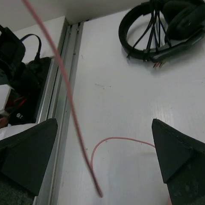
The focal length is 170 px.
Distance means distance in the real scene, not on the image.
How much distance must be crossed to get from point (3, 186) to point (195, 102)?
290 millimetres

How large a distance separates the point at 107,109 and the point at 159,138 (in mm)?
210

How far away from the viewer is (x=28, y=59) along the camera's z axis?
51.6 cm

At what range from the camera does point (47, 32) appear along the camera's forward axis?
53.3 cm

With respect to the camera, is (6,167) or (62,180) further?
(62,180)

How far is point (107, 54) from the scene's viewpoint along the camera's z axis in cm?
41.5

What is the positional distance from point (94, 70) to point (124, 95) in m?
0.11

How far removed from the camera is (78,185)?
0.903ft

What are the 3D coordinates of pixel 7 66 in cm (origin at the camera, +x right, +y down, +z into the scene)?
(-18.3, -7.0, 32.8)

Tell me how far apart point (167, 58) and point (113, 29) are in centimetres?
18.7

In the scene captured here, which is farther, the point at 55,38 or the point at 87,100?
the point at 55,38

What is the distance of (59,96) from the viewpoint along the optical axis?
409 mm

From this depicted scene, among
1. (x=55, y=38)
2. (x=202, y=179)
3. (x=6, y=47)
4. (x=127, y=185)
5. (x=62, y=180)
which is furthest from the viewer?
(x=55, y=38)

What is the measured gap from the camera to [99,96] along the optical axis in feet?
1.17

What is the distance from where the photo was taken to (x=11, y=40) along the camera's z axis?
33.1cm

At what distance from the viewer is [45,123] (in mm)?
128

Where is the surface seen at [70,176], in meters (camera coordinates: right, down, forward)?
(-0.054, 0.127, 0.287)
